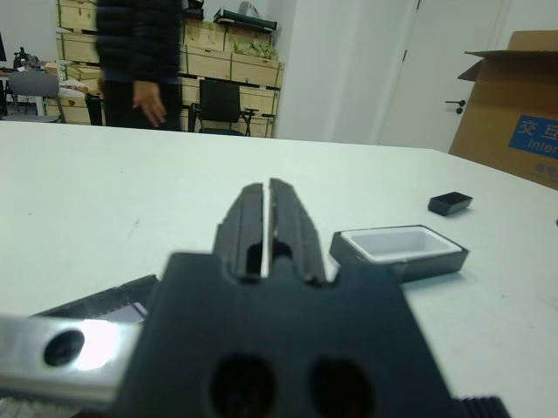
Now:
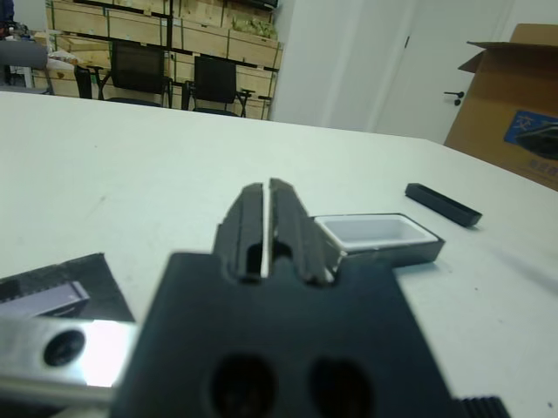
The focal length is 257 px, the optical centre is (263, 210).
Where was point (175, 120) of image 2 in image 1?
[186, 142]
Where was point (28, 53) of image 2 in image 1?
[39, 83]
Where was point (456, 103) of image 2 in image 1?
[458, 111]
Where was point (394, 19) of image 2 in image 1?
[390, 35]
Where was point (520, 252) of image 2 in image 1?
[541, 258]
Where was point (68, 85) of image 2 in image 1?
[79, 112]
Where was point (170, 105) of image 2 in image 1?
[177, 128]
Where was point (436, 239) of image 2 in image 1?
[460, 249]
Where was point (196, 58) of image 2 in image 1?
[201, 82]
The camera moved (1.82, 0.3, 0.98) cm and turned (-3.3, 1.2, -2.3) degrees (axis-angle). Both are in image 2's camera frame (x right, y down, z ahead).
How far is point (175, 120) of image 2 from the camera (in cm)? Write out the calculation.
Same point in image 1: (186, 142)
Lens distortion: small
Without the rotation = (186, 142) rotated by (3.3, -1.2, 2.3) degrees = (182, 122)
Parallax in x = 182 - 175 = 7 px, too small to triangulate
Depth by eye ~ 53.1 cm
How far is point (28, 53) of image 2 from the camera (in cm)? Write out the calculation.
Same point in image 1: (39, 83)
Lens distortion: too large to triangulate
Depth by eye ~ 186.7 cm
